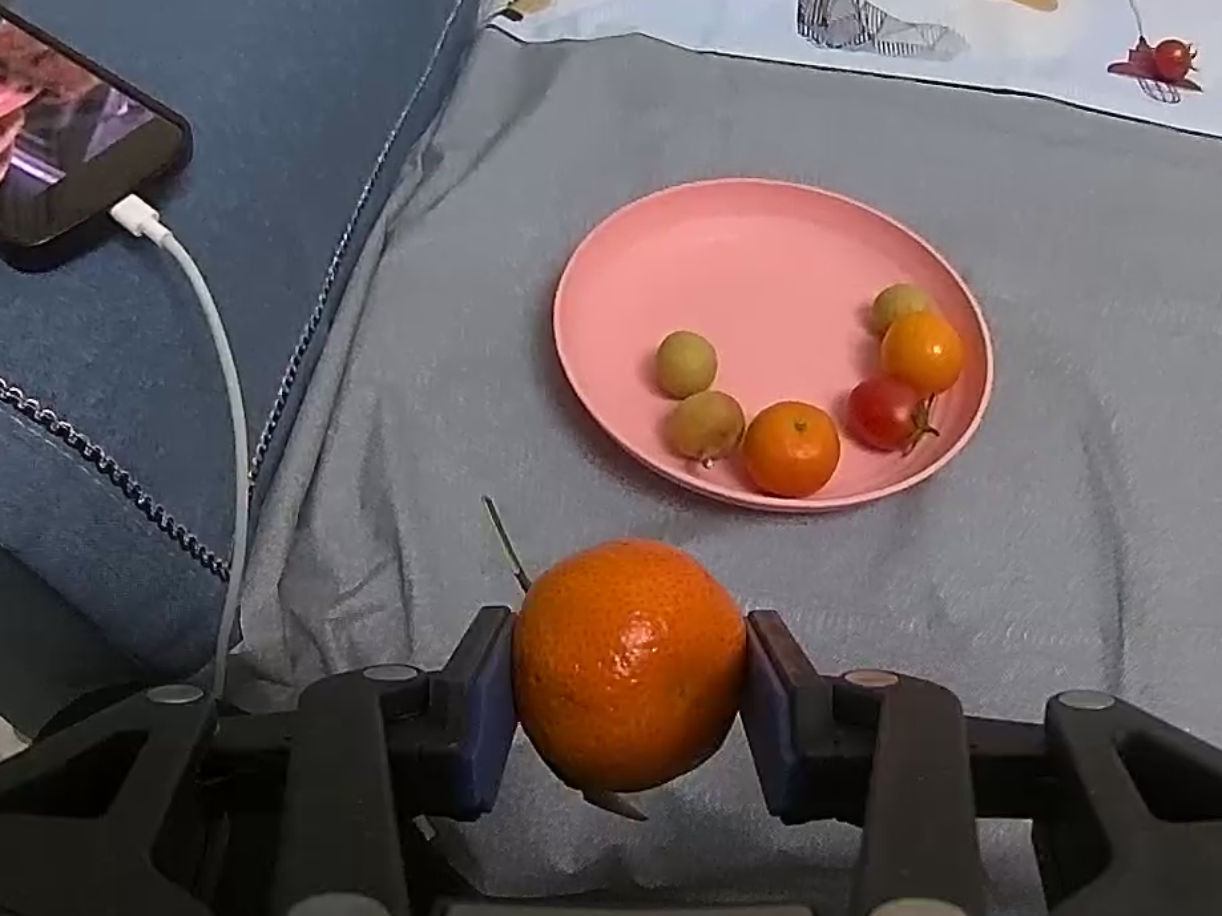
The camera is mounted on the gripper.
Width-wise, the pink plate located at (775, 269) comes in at 20.1 cm.
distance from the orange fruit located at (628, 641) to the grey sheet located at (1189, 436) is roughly 41.0 cm
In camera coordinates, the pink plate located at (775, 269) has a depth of 49.0 cm.
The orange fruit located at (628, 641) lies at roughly 13.0 cm from the camera.
